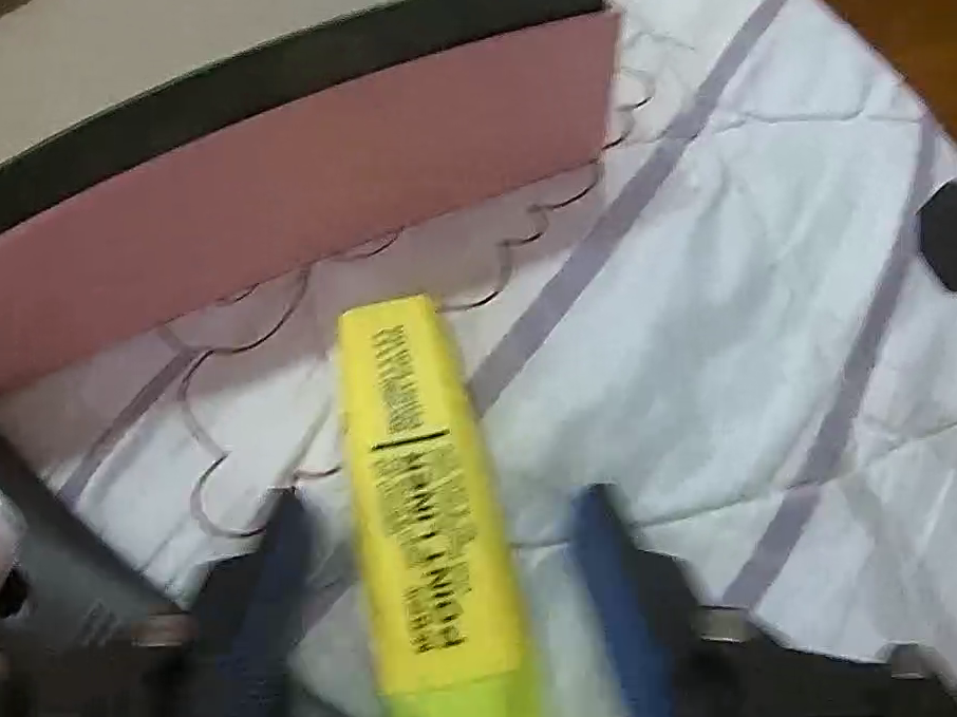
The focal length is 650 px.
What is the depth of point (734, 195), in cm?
14.7
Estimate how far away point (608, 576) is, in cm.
9.3
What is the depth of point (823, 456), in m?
0.115
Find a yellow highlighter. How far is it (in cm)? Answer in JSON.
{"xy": [449, 620], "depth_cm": 9.2}
